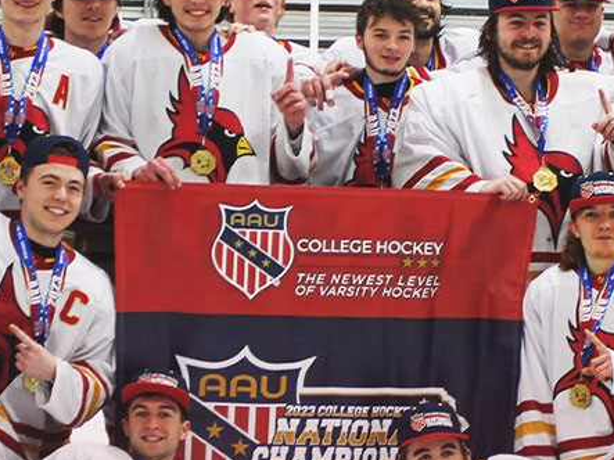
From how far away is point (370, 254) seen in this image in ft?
12.0

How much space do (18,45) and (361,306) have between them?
137 cm

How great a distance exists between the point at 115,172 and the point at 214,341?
2.05 feet

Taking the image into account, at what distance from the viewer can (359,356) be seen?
364 cm

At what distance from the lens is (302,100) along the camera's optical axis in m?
3.95

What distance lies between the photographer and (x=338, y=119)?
170 inches

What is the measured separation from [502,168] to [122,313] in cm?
130

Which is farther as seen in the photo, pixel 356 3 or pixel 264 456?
pixel 356 3

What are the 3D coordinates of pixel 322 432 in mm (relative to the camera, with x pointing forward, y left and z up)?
(3601, -44, -579)

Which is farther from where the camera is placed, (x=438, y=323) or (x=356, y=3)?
(x=356, y=3)

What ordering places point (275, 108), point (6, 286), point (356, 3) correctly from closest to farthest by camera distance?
point (6, 286), point (275, 108), point (356, 3)

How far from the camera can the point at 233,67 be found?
411 cm

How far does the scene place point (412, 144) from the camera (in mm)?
4088

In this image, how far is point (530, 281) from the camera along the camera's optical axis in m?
3.94

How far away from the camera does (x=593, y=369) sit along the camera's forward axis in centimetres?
345

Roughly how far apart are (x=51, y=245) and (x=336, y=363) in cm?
88

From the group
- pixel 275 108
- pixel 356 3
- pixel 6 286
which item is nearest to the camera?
pixel 6 286

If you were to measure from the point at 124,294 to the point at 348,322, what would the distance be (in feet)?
2.12

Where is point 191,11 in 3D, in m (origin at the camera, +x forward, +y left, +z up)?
(4.08, 0.37, 0.69)

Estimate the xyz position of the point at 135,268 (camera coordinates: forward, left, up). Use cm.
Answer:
(357, 49, -11)

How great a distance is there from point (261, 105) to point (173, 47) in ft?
1.10

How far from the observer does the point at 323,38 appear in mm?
12034
